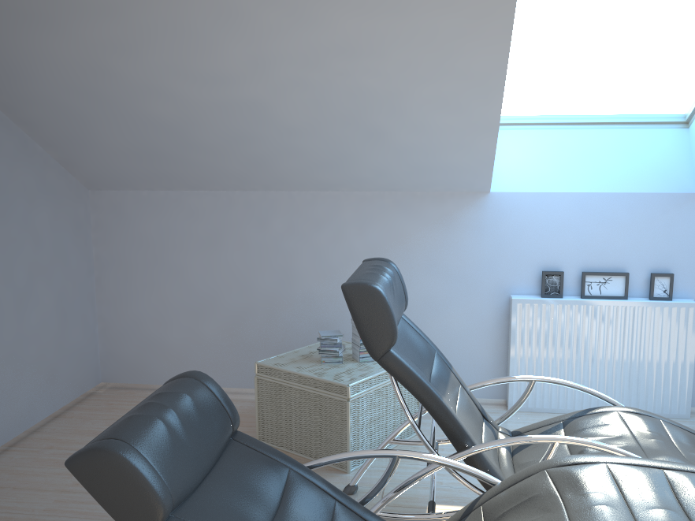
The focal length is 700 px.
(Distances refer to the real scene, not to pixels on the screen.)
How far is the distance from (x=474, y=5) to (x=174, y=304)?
3.17 m

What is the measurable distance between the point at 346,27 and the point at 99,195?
2709mm

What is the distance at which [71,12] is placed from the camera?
10.7 ft

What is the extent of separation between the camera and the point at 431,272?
4.87 m

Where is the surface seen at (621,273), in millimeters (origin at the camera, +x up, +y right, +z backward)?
(-89, 1825, -4629)

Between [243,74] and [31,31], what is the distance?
1016mm

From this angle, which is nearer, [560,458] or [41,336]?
[560,458]

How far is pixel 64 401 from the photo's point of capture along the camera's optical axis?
4.85 metres

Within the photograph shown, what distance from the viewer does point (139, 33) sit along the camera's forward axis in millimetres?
3372

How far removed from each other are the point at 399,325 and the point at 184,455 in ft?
4.44

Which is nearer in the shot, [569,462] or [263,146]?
[569,462]

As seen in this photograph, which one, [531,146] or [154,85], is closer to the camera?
[154,85]

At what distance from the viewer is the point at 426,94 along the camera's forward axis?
12.1 ft

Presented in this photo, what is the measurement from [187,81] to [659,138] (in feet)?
10.3

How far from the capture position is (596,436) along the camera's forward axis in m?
3.09

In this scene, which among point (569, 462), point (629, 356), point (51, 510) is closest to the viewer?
point (569, 462)

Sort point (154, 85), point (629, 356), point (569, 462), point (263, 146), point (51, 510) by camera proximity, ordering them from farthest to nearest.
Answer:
1. point (629, 356)
2. point (263, 146)
3. point (154, 85)
4. point (51, 510)
5. point (569, 462)

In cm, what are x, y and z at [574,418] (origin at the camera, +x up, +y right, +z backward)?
(-76, 108, -330)

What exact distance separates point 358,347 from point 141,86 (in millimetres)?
1924

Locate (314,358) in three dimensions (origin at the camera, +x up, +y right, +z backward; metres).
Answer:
(-0.61, -0.20, -4.32)

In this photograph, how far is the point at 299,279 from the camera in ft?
16.5

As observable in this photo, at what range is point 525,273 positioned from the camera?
4776 mm

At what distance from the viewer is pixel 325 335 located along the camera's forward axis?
4.18 meters
